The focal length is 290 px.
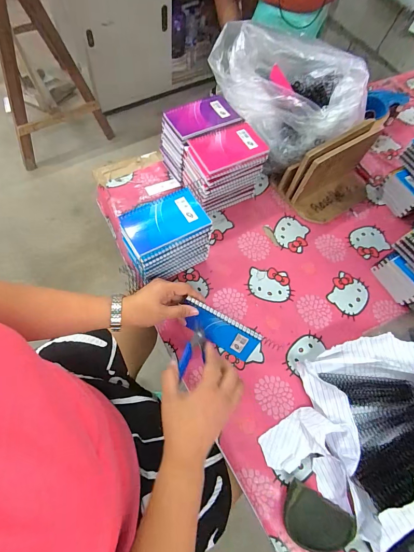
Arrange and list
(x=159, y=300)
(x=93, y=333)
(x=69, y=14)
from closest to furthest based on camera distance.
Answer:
(x=159, y=300)
(x=93, y=333)
(x=69, y=14)

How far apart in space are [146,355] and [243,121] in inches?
21.44

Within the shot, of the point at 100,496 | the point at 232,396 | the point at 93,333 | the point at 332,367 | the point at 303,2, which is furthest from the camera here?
the point at 303,2

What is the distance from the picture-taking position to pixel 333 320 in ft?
1.818

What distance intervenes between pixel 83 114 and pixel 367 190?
1406 millimetres

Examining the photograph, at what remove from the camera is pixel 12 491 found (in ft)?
0.579

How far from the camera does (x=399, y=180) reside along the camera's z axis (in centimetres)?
65.4

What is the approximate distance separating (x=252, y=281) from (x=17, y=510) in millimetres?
473

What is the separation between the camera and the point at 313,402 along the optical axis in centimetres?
46.7

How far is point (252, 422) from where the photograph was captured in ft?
1.522

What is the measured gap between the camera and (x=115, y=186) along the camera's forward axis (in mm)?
635

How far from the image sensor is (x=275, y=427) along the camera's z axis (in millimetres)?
461

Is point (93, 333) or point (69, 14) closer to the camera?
point (93, 333)

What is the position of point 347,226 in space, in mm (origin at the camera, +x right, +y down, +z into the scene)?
(299, -102, 650)

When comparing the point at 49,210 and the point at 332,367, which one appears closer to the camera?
the point at 332,367

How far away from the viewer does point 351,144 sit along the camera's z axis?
0.577m

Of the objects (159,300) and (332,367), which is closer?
(159,300)

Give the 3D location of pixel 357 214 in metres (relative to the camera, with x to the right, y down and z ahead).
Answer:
(0.328, -0.132, 0.669)

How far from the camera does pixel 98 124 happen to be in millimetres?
1537

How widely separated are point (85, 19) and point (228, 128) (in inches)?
53.38

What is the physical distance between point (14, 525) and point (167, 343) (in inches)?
14.51

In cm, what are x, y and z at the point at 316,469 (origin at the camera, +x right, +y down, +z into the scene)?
(16.6, 29.9, 44.3)

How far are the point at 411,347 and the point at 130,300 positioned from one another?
0.445 metres
